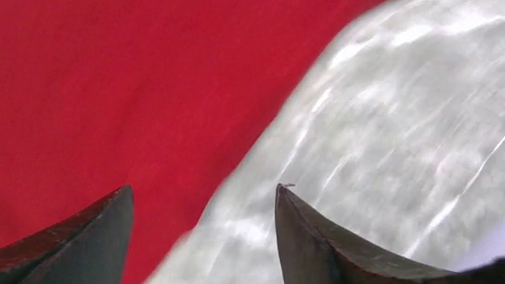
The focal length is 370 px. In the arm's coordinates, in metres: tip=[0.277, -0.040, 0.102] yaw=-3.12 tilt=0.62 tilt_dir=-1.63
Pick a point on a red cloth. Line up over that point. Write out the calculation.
Red cloth: at (91, 61)
Where the gripper would land: (200, 142)
Offset right in the picture ≈ -0.066 m
Offset up in the picture ≈ 0.051 m
Picture right, in the arm's axes = (cos(yaw), sin(yaw)) = (cos(-3.12), sin(-3.12)) = (-1.000, -0.022)
Picture up, in the arm's axes = (-sin(yaw), cos(yaw)) = (0.022, -1.000)
Move = offset right × picture right + offset up × picture up = -0.066 × (-1.000, -0.022) + 0.051 × (0.022, -1.000) = (0.067, -0.050) m
Goal = tip + move = (0.277, -0.040) + (0.067, -0.050) = (0.344, -0.090) m
Length of the move = √(0.067² + (-0.050)²) = 0.084 m
Lined up to begin with (within 0.02 m)? 0.084 ≥ 0.02, so no
